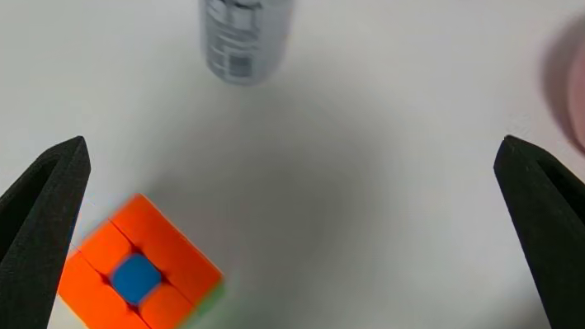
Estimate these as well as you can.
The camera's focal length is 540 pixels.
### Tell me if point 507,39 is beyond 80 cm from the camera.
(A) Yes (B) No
(B) No

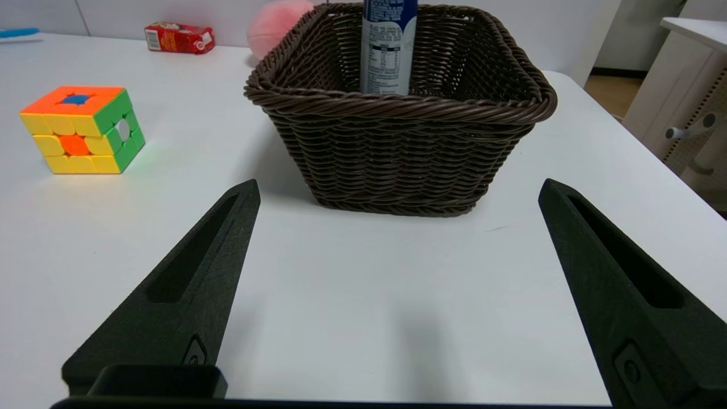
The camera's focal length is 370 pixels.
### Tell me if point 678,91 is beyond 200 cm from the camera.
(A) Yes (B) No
(B) No

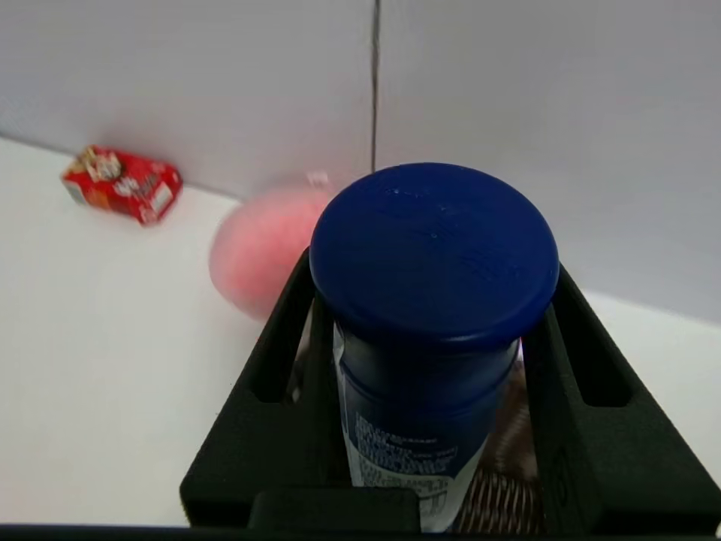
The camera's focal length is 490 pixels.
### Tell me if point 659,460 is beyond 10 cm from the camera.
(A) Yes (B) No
(B) No

